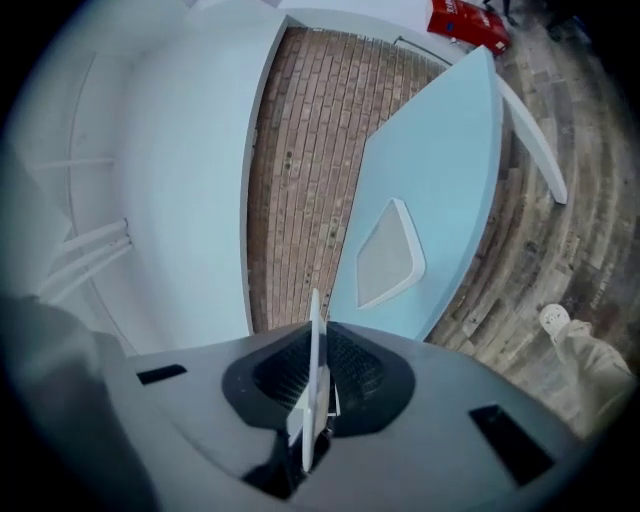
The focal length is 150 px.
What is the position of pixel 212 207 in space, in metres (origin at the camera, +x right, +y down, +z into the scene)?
(-0.703, -0.292, 0.832)

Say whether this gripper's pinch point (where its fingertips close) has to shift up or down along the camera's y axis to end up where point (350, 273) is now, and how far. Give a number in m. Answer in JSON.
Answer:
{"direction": "down", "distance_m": 0.058}

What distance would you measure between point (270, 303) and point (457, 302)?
1.478m

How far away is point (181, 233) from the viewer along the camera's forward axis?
2.940 ft

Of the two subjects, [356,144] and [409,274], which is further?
[356,144]

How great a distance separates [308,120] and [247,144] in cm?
39.9

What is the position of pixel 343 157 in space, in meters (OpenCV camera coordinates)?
(0.136, -0.595, 0.849)

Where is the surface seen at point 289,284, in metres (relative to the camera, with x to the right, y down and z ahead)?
(-0.264, 0.261, 1.214)

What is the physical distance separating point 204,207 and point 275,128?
2.249 feet

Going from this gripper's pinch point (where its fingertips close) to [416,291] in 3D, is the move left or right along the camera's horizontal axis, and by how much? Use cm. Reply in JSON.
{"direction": "right", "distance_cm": 20.1}

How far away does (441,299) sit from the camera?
0.717 feet

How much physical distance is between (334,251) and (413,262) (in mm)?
826

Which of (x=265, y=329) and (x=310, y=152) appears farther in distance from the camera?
(x=265, y=329)

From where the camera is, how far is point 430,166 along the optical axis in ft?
0.872

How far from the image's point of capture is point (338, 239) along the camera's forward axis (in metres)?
1.058

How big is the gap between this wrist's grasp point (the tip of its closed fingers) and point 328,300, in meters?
1.224

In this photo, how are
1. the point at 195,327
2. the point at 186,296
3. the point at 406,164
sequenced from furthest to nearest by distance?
the point at 195,327, the point at 186,296, the point at 406,164

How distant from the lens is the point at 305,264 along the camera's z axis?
3.735ft

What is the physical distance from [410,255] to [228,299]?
1323 millimetres

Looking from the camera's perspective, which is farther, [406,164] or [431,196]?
[406,164]

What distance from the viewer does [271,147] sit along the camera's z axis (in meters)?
0.824

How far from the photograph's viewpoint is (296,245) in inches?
42.48

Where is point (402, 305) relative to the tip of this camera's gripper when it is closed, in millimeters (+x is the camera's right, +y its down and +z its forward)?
(193, 68, 207)

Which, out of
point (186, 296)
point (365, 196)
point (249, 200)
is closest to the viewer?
point (365, 196)

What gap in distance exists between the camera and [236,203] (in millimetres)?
826

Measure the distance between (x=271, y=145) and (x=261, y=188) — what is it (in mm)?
287

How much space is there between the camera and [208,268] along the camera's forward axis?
100.5 cm
